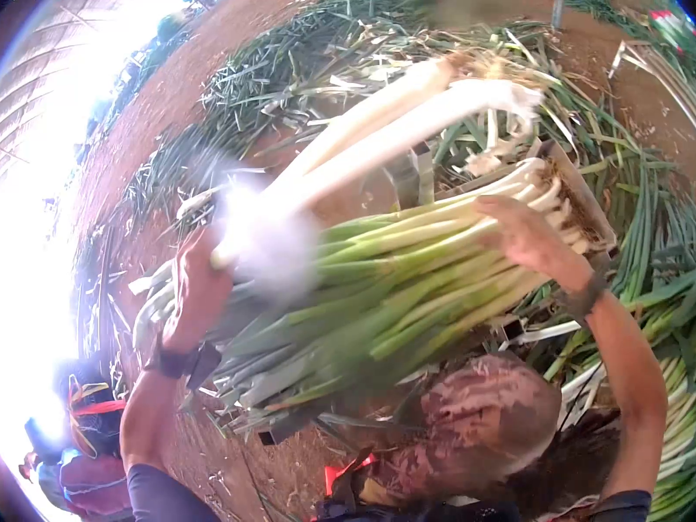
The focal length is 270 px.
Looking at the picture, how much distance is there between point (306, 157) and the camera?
227mm

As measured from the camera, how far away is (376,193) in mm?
864

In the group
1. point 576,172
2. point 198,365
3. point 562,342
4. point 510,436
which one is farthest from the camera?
point 562,342

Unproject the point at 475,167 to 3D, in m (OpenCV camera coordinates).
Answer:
(0.131, -0.098, 0.243)

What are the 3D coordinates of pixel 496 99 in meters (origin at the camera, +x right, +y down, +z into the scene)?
(0.099, -0.112, 0.137)

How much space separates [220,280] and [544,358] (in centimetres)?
79.6

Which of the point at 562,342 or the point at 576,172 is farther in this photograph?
the point at 562,342

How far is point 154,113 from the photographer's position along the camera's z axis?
2.055m

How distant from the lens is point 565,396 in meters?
0.470

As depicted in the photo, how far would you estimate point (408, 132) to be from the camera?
171 mm

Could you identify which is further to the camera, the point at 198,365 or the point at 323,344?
the point at 323,344

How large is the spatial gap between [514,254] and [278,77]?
56.87 inches

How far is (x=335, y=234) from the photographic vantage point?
0.481 meters

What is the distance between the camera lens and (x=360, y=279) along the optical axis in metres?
0.416

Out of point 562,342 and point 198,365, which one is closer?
point 198,365

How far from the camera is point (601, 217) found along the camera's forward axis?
1.150ft

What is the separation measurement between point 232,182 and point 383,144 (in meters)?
1.113

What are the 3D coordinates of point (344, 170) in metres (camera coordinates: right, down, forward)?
(-0.003, -0.069, 0.198)

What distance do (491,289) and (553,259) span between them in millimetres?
177

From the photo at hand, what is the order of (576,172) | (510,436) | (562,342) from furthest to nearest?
1. (562,342)
2. (576,172)
3. (510,436)

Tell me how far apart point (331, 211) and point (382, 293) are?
53.8cm

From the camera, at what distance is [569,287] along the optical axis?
0.239 metres

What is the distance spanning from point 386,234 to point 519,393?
12.29 inches
